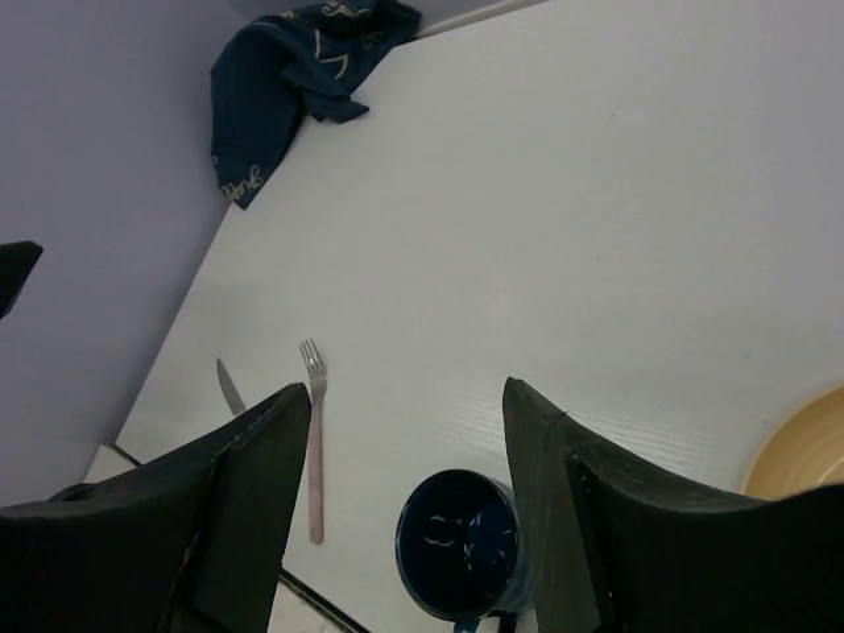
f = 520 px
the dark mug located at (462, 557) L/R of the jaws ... right
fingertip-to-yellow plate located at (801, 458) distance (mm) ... 268
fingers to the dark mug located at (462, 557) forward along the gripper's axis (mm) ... 29
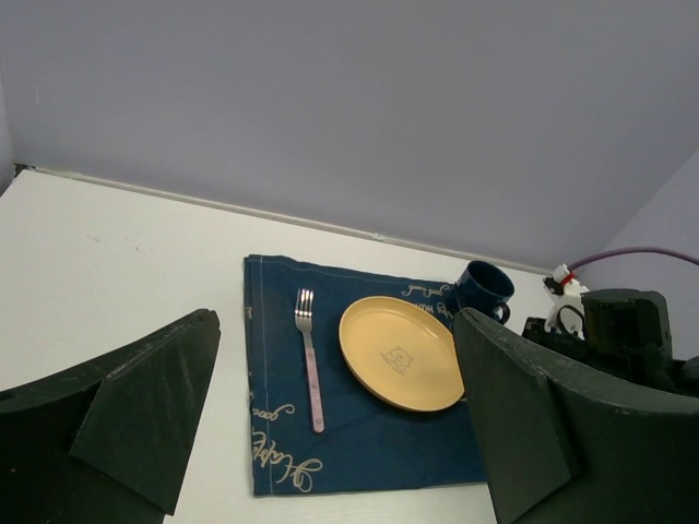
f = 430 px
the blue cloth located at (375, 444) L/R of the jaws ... right
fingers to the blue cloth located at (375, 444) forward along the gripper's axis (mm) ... 70
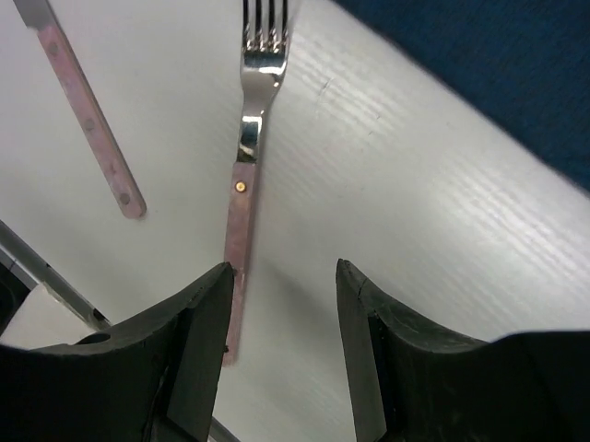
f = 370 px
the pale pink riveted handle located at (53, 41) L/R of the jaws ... left
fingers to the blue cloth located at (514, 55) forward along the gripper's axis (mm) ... 78
